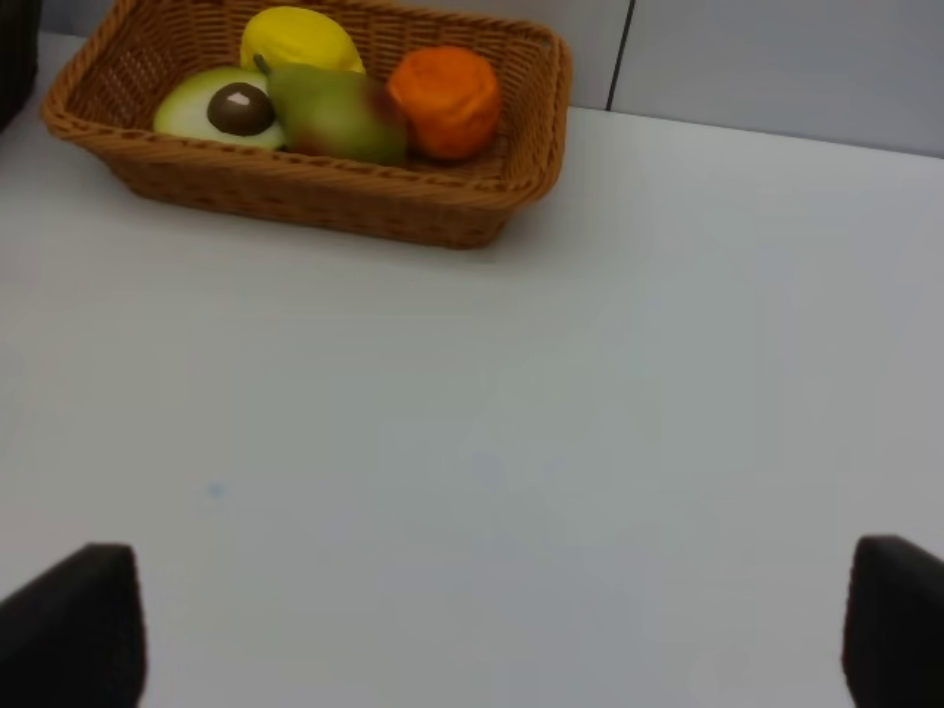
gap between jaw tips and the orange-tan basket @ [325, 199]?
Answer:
~16.7 inches.
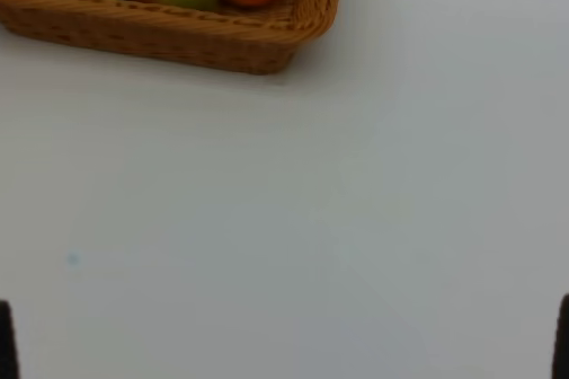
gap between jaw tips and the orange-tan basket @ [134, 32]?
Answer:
~16.8 inches.
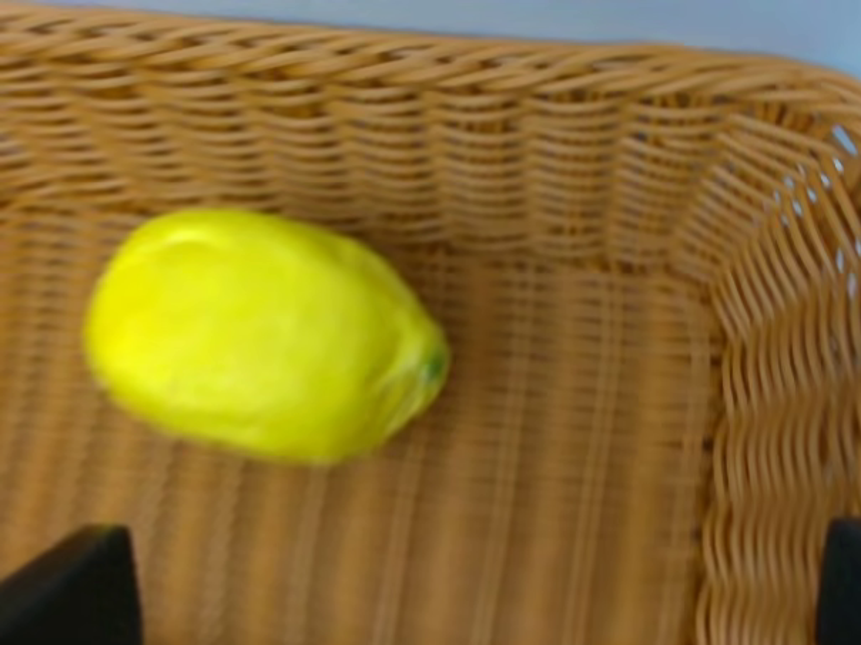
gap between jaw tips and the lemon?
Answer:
~3.7 inches.
